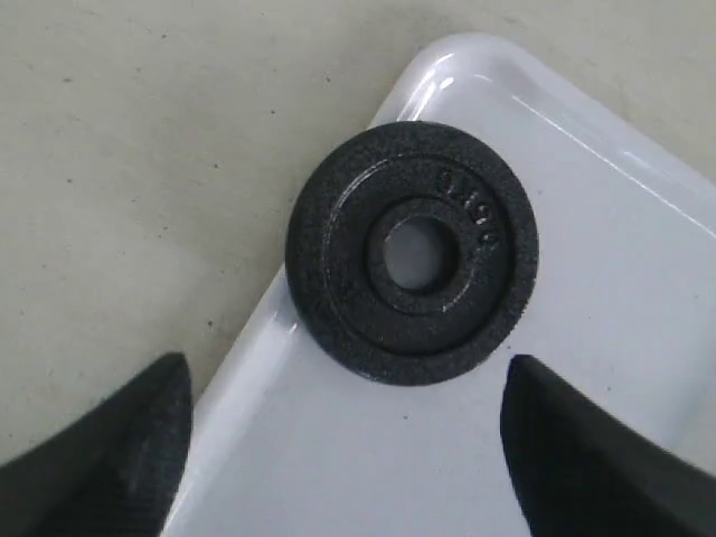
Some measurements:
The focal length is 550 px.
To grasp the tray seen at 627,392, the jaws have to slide right.
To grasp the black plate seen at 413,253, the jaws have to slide right.
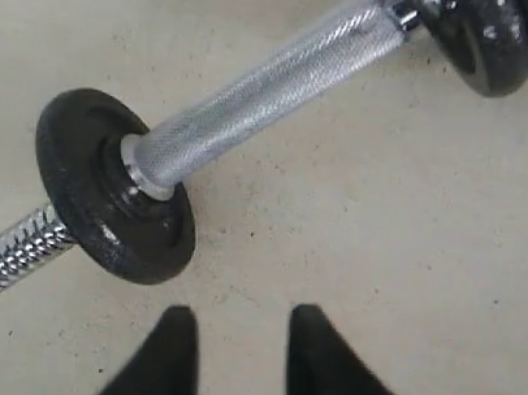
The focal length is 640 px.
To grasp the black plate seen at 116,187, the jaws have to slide left.
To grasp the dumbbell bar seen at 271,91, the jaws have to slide right.
